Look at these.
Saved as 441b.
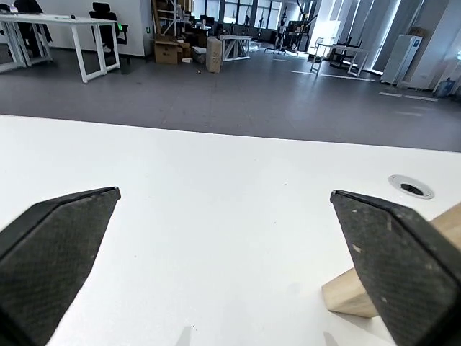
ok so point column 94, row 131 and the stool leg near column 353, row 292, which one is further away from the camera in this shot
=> point column 94, row 131
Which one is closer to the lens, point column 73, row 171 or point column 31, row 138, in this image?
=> point column 73, row 171
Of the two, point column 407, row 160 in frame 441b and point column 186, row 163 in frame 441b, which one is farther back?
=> point column 407, row 160 in frame 441b
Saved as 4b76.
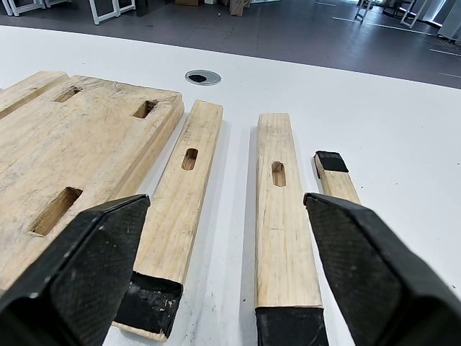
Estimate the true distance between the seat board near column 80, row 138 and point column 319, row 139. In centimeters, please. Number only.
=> 25.9
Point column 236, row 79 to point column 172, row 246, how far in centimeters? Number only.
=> 33.0
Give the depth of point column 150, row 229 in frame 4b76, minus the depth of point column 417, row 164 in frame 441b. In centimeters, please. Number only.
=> -24.4
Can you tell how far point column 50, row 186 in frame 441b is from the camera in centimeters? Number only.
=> 24.7
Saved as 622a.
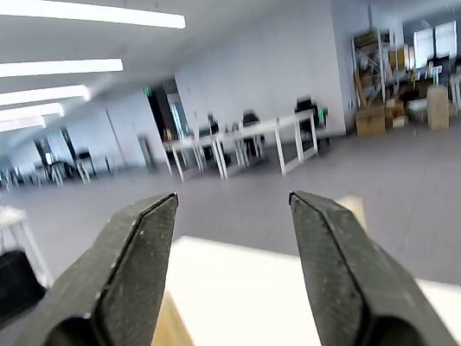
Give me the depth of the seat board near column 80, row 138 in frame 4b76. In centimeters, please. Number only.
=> 19.3
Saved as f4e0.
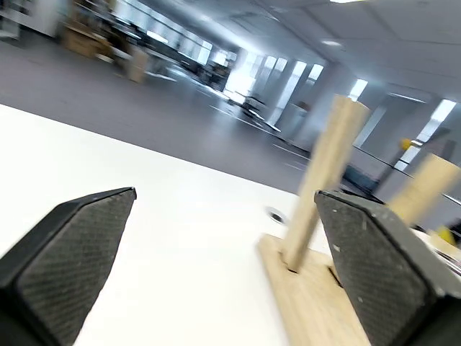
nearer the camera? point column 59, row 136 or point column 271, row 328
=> point column 271, row 328
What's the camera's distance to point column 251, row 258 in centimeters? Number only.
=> 31.6
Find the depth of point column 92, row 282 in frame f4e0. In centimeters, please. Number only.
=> 6.9
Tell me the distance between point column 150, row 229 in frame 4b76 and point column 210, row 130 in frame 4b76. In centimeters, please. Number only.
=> 12.6
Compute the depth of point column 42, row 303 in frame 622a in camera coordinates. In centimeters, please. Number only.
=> 5.4
